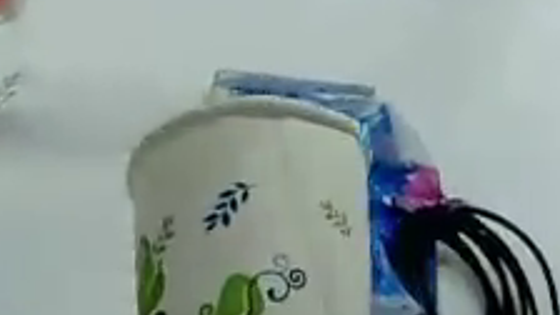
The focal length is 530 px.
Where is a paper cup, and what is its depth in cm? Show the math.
Pixel: (248, 188)
Endpoints: (137, 290), (367, 281)
Apparent size = sqrt((367 - 137)^2 + (290 - 281)^2) = 230 px
Actual size ≈ 5.1 cm
Depth = focal length * actual size / apparent size = 530 * 5.1 / 230 = 11.8 cm
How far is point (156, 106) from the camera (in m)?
0.301
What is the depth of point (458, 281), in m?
0.280
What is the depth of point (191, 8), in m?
0.387
